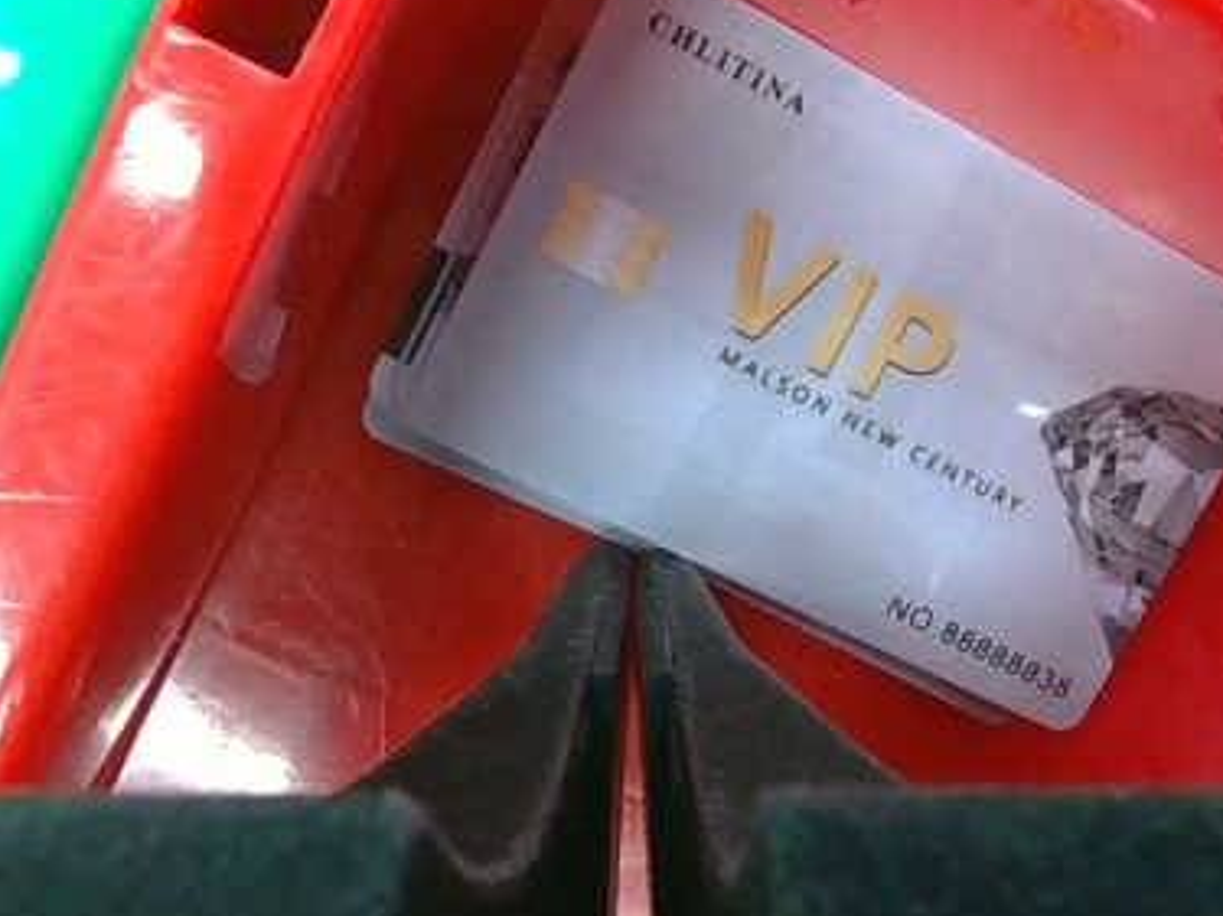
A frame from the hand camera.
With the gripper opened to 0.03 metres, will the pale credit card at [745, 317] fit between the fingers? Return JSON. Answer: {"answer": false}
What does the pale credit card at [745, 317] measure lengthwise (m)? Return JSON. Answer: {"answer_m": 0.089}
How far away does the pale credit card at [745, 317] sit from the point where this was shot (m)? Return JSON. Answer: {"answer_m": 0.135}
